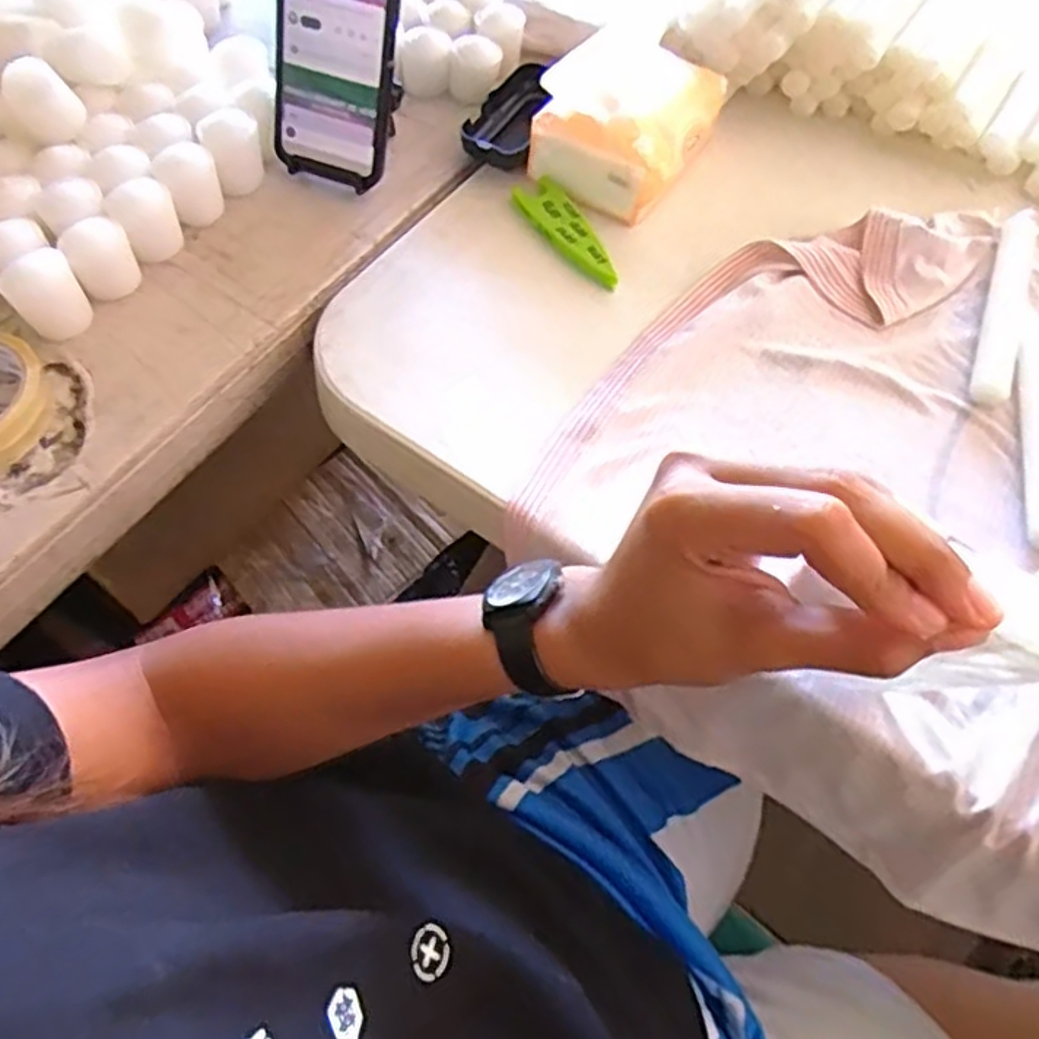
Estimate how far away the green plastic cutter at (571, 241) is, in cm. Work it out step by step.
Opposite edges: (522, 186), (615, 289)
Actual size across the line of sight ≈ 9.2 cm
Size in pixels = √((615 − 522)² + (289 − 186)²) = 139 px
Focal length ≈ 810 px
Depth = focal length × actual size ÷ size in pixels = 810 × 9.2 ÷ 139 = 53.6 cm
